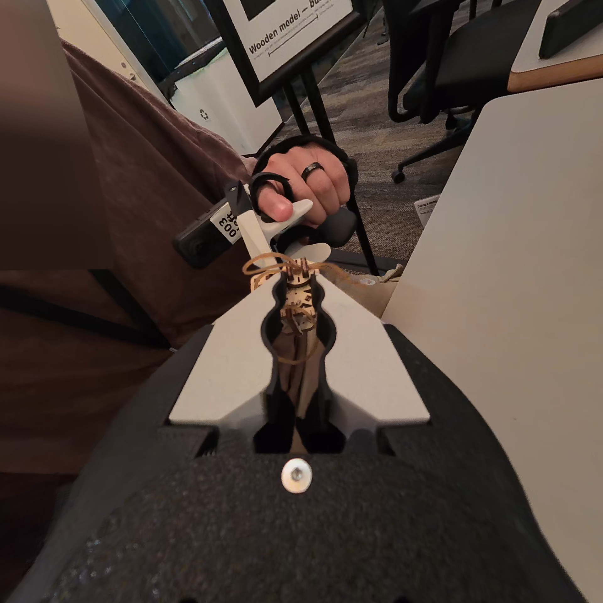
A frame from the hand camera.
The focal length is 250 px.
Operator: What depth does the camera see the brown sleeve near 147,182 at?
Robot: 307 millimeters
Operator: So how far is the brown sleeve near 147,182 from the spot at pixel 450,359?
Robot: 413 millimeters
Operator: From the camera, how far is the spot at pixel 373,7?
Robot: 3109 millimeters
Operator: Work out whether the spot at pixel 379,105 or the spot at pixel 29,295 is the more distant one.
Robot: the spot at pixel 379,105
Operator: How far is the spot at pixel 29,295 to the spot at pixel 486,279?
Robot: 486 millimeters
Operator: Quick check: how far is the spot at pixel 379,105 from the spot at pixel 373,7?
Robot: 2395 millimeters
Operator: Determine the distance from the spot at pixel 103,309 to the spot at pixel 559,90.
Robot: 755 millimeters
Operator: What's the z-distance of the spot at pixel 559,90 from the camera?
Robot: 422 millimeters
